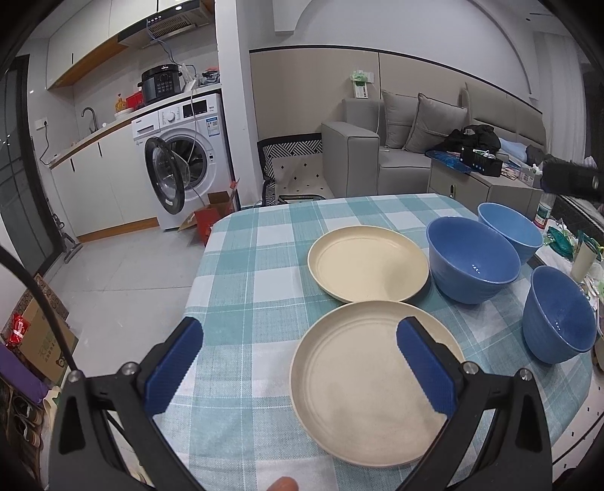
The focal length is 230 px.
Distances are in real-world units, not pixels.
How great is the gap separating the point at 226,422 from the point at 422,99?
68.32 inches

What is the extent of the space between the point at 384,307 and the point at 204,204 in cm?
139.7

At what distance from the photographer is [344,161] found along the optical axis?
1205 mm

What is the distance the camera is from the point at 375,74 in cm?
142.2

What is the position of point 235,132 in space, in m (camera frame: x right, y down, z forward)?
(-0.379, -0.704, 1.206)

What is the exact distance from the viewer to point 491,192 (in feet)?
2.011

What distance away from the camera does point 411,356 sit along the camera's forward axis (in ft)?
0.295

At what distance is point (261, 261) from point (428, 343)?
1.181ft

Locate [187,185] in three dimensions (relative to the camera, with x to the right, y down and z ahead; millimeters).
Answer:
(-654, -383, 1199)

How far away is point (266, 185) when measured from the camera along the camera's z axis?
1.802 m

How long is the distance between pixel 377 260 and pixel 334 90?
1.725 metres

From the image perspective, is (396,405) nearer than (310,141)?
Yes

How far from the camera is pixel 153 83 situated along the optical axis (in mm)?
944

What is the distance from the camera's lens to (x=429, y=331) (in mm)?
246

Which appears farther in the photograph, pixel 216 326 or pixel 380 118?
pixel 380 118

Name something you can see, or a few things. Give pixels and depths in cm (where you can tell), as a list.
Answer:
- light bowl (509,230)
- tabletop (256,264): 41.2 cm
- big bowl (472,258): 32.4 cm

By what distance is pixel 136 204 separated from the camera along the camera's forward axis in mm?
1443

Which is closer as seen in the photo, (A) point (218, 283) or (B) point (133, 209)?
(A) point (218, 283)
